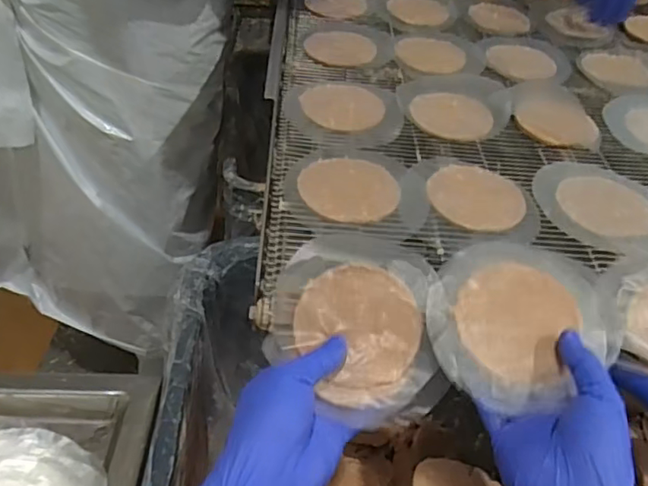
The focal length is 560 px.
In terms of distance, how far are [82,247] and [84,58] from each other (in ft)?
1.014

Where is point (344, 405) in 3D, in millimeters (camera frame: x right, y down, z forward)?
(14, 107, 368)

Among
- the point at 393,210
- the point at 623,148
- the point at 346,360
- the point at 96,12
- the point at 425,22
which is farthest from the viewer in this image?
the point at 425,22

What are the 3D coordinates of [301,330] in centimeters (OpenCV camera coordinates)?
(-1.5, 6.0, 38.1)

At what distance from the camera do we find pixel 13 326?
1720mm

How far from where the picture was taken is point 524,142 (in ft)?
1.881

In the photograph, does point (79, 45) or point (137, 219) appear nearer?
point (79, 45)

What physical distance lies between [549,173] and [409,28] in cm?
34.1

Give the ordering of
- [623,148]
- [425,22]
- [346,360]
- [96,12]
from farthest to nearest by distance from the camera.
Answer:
[425,22] → [96,12] → [623,148] → [346,360]

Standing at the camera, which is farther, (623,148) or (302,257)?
(623,148)

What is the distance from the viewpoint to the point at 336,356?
0.366 metres

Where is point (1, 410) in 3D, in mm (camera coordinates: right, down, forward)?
(-300, 156, 528)

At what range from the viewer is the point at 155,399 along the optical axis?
1.757 feet

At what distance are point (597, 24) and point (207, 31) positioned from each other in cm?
52.6

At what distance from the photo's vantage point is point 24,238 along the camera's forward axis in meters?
1.000

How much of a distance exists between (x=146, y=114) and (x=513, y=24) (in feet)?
1.684

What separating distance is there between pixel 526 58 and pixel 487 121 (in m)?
0.164

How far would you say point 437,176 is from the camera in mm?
502

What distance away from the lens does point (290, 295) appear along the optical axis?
1.317 ft

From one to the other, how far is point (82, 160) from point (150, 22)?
8.80 inches

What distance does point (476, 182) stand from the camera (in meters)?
0.502

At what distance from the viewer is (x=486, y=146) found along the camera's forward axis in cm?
56.0
